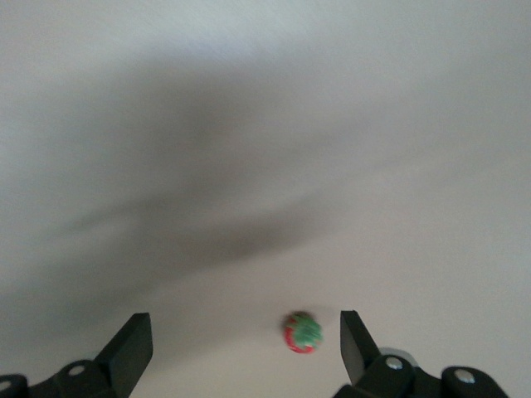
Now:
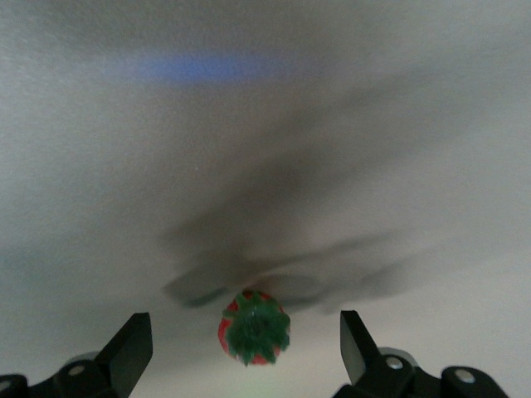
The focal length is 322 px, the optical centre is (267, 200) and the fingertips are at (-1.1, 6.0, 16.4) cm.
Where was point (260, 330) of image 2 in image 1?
[310, 332]
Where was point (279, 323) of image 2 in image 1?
[318, 329]
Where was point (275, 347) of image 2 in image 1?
[317, 342]
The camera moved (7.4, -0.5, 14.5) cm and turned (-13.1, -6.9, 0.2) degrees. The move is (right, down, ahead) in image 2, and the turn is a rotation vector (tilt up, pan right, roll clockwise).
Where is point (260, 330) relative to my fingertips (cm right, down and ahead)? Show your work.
Match in image 1: (310, 332)
Lens distortion: small
Without the rotation = (310, 332) rotated by (13.1, 6.9, -0.2) degrees = (347, 254)
Parallax in x = 347 - 260 = 87 px
Pixels from centre = 347 - 267 = 80 px
Depth = (focal length * move right - pixels from centre * move ahead) / parallax = (322 * 7.4 - 80 * 14.5) / 87 = (2382.8 - 1160) / 87 = 1222.8 / 87 = 14.1 cm
Right of the camera = (x - centre x) * depth / focal length = (260 - 267) * 14.1 / 322 = -0.3 cm
Down from the camera = (y - centre y) * depth / focal length = (330 - 200) * 14.1 / 322 = 5.7 cm
Offset = (right, down, depth) - fingertips = (-0.3, 5.7, 14.1) - (-1.1, 6.0, 16.4) = (0.8, -0.3, -2.3) cm
Between the fingers? yes
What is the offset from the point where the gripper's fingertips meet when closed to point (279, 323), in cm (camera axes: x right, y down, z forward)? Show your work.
Match in image 1: (318, 329)
Lens distortion: small
Without the rotation = (318, 329) rotated by (13.1, 6.9, -0.2) degrees = (355, 251)
Parallax in x = 355 - 279 = 76 px
Pixels from centre = 355 - 267 = 88 px
Depth = (focal length * move right - pixels from centre * move ahead) / parallax = (322 * 7.4 - 88 * 14.5) / 76 = (2382.8 - 1276) / 76 = 1106.8 / 76 = 14.6 cm
Right of the camera = (x - centre x) * depth / focal length = (279 - 267) * 14.6 / 322 = 0.5 cm
Down from the camera = (y - centre y) * depth / focal length = (323 - 200) * 14.6 / 322 = 5.6 cm
Offset = (right, down, depth) - fingertips = (0.5, 5.6, 14.6) - (-1.1, 6.0, 16.4) = (1.6, -0.4, -1.8) cm
Between the fingers? yes
